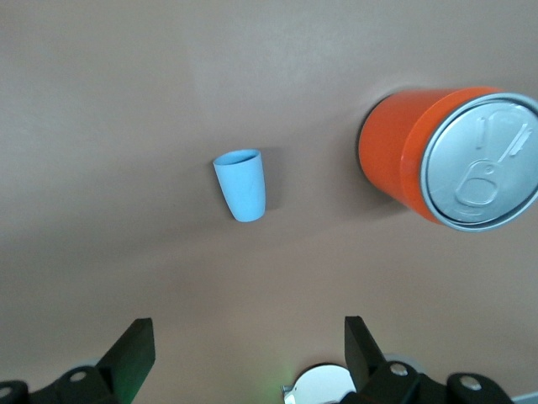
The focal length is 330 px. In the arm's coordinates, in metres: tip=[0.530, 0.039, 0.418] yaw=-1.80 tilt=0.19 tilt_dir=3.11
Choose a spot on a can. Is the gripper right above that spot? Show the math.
Can: at (452, 153)
Going straight down, the gripper lands at: (252, 172)
Offset right in the picture ≈ 0.236 m
Offset up in the picture ≈ 0.047 m
Picture right, in the arm's axes = (cos(yaw), sin(yaw)) = (cos(-1.80), sin(-1.80)) = (-0.227, -0.974)
Picture up, in the arm's axes = (-sin(yaw), cos(yaw)) = (0.974, -0.227)
Move = offset right × picture right + offset up × picture up = 0.236 × (-0.227, -0.974) + 0.047 × (0.974, -0.227) = (-0.008, -0.241) m
Goal = tip + move = (0.530, 0.039) + (-0.008, -0.241) = (0.522, -0.202) m
Distance to move = √((-0.008)² + (-0.241)²) = 0.241 m
Lined up (within 0.02 m)? 0.241 ≥ 0.02, so no
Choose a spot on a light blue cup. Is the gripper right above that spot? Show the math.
Light blue cup: at (239, 167)
Going straight down, the gripper lands at: (252, 172)
Offset right in the picture ≈ -0.020 m
Offset up in the picture ≈ 0.010 m
Picture right, in the arm's axes = (cos(yaw), sin(yaw)) = (cos(-1.80), sin(-1.80)) = (-0.227, -0.974)
Picture up, in the arm's axes = (-sin(yaw), cos(yaw)) = (0.974, -0.227)
Move = offset right × picture right + offset up × picture up = -0.020 × (-0.227, -0.974) + 0.010 × (0.974, -0.227) = (0.014, 0.017) m
Goal = tip + move = (0.530, 0.039) + (0.014, 0.017) = (0.544, 0.056) m
Distance to move = √(0.014² + 0.017²) = 0.022 m
Lined up (within 0.02 m)? 0.022 ≥ 0.02, so no
